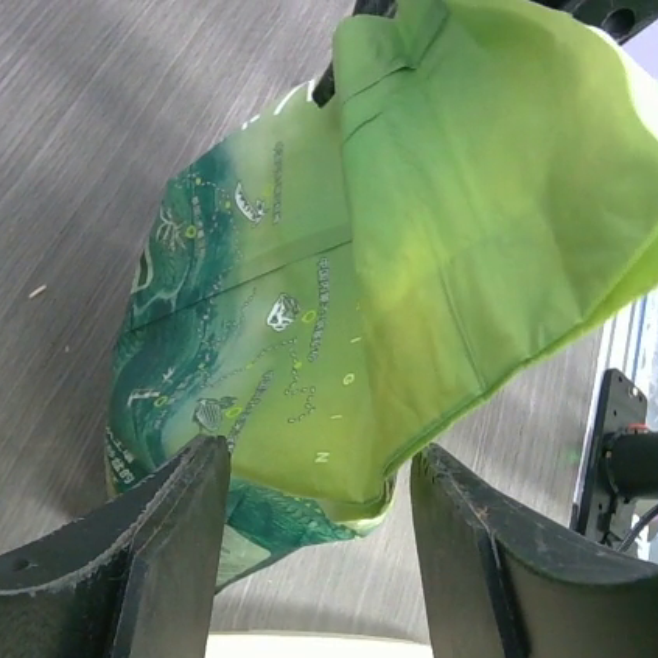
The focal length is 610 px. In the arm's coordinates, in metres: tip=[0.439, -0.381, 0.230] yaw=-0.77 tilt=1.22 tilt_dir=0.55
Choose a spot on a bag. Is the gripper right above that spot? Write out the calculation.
Bag: at (423, 265)
Where the gripper would land: (263, 463)
Error right in the picture ≈ 0.006 m
Error up in the picture ≈ 0.037 m
Picture right, in the arm's axes = (cos(yaw), sin(yaw)) = (cos(-0.77), sin(-0.77)) = (0.718, -0.696)
Picture up, in the arm's axes = (-sin(yaw), cos(yaw)) = (0.696, 0.718)
Move = error right × picture right + error up × picture up = 0.006 × (0.718, -0.696) + 0.037 × (0.696, 0.718) = (0.030, 0.022) m
Goal = tip + move = (0.439, -0.381) + (0.030, 0.022) = (0.469, -0.359) m
Length of the move = √(0.030² + 0.022²) = 0.037 m
Lined up (within 0.02 m)? 0.037 ≥ 0.02, so no
